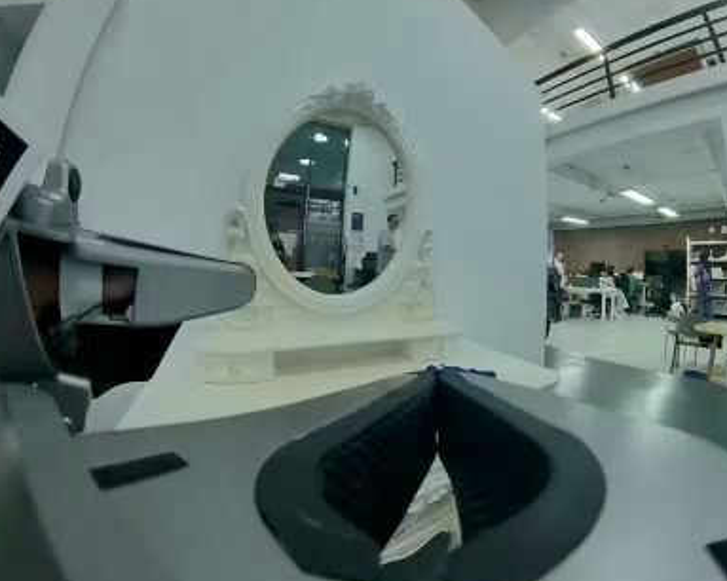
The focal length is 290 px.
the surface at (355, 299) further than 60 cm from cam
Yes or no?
Yes
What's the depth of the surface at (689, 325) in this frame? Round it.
Approx. 178 cm
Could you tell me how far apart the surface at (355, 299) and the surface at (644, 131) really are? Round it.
Approx. 317 cm
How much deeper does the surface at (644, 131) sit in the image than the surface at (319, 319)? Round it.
Approx. 74 cm
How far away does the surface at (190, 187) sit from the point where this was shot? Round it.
Approx. 71 cm
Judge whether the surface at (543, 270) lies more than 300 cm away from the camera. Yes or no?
No
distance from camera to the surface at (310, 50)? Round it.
Approx. 73 cm
